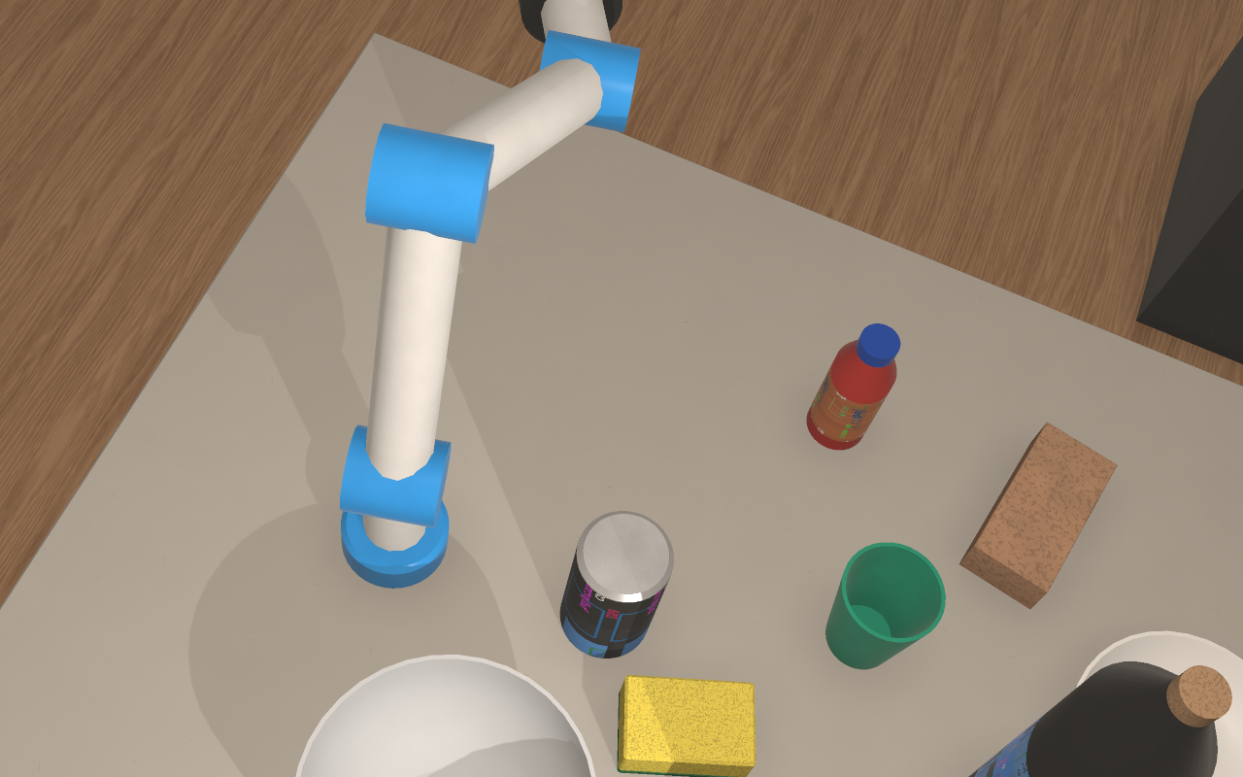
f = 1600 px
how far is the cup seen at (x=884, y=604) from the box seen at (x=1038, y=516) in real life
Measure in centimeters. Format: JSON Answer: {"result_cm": 14.1}
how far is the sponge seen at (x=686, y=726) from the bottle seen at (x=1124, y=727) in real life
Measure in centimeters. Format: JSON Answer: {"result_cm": 31.5}
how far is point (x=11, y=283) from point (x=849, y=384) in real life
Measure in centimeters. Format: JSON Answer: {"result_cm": 127.0}
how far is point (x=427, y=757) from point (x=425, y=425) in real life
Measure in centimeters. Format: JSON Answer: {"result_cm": 24.0}
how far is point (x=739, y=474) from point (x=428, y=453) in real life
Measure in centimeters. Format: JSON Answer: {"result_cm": 29.1}
